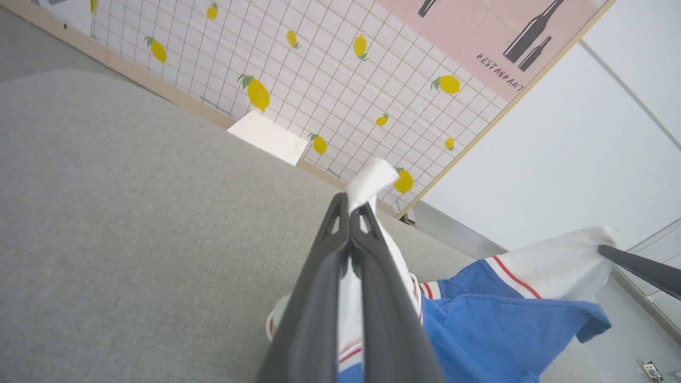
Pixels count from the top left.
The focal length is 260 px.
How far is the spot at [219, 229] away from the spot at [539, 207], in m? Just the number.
1.41
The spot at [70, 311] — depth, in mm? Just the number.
165
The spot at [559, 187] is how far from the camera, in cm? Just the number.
112
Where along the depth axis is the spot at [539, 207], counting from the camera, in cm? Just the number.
119
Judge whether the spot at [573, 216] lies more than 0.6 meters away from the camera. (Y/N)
Y
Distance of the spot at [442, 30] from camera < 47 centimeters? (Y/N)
N
